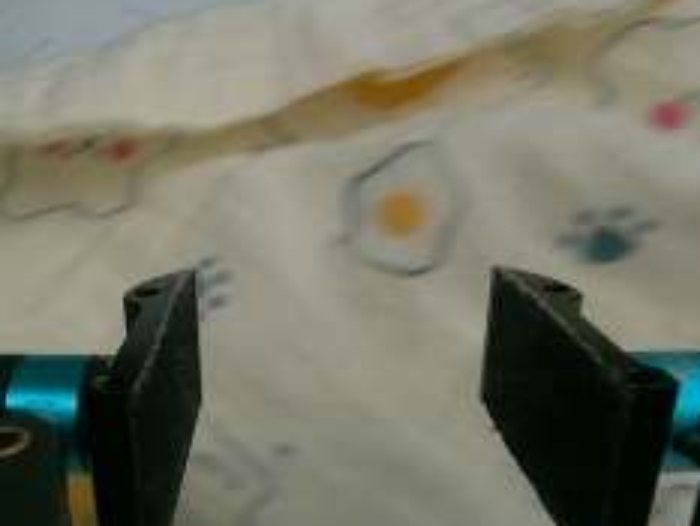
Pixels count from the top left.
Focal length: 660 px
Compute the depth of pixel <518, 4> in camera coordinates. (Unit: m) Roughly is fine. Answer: 0.24
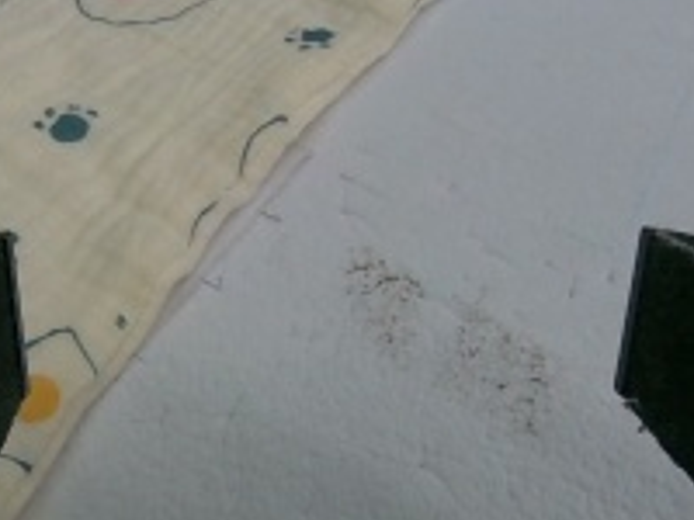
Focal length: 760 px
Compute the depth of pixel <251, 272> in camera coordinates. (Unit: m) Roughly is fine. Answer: 0.17
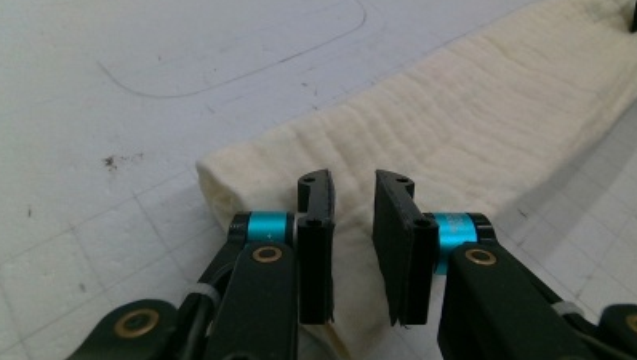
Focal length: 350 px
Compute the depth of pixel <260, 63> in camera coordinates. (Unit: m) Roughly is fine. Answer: 0.16
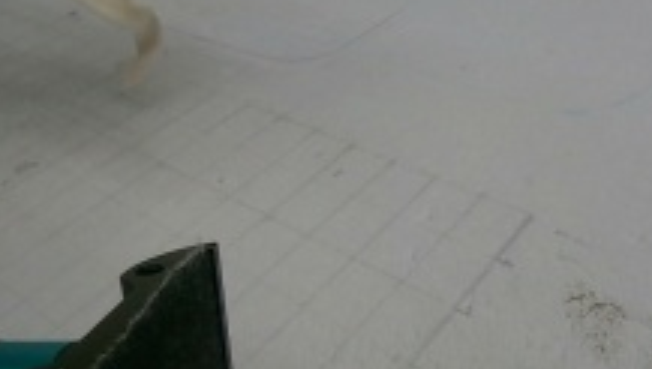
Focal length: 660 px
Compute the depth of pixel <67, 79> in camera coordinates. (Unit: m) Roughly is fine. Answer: 0.33
